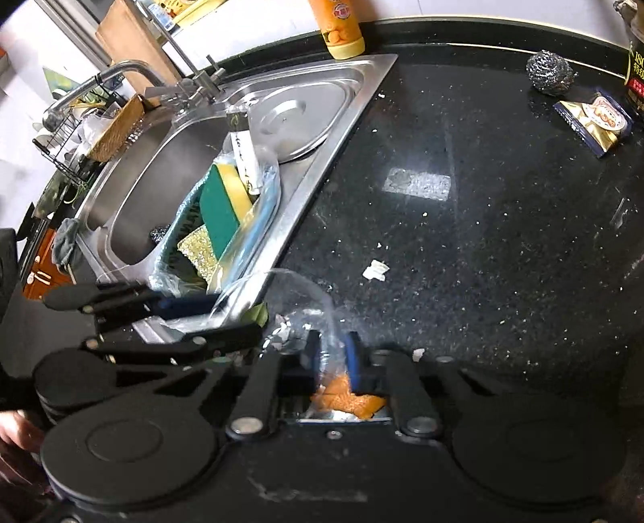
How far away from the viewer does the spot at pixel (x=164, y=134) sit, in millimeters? It's about 734 mm away.
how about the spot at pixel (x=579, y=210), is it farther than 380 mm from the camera No
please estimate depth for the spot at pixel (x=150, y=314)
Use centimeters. It's 19.0 cm away.
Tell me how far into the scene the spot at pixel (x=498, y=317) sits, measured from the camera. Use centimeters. Maybe 17.2 cm.
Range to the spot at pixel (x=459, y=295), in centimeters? Estimated at 18.9 cm.
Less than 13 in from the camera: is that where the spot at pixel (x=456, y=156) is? Yes
